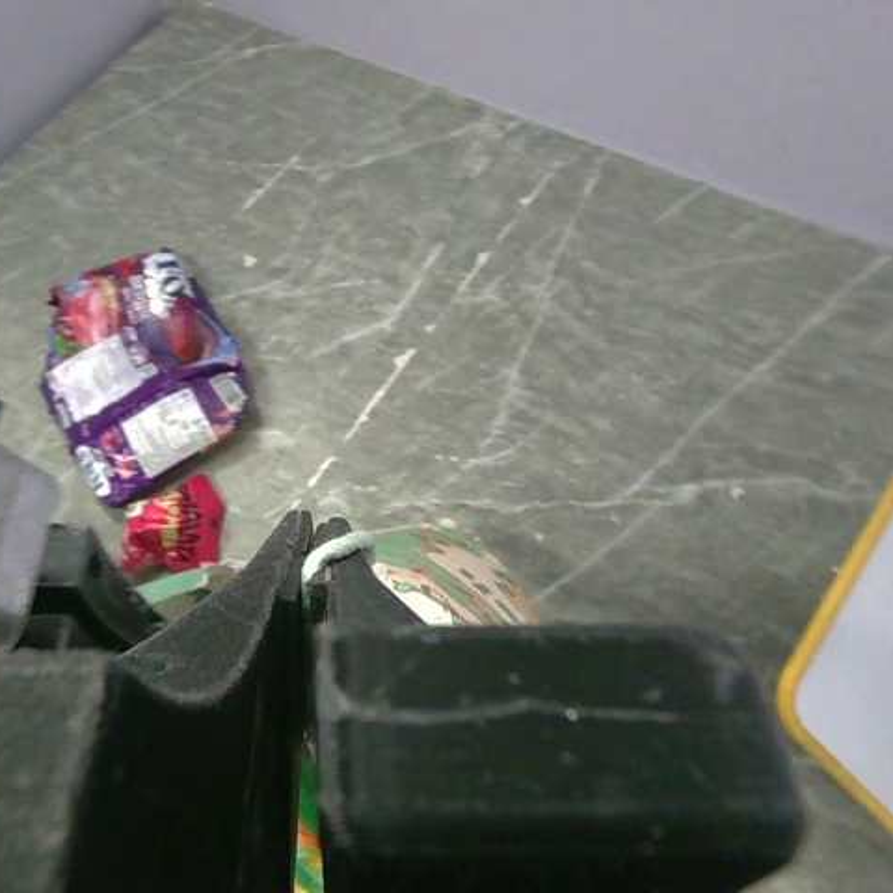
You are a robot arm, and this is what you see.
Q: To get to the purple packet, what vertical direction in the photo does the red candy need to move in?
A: Up
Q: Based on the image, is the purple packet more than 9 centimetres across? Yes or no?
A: Yes
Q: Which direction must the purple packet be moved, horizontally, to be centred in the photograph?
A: Right
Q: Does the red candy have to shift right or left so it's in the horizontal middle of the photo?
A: Right
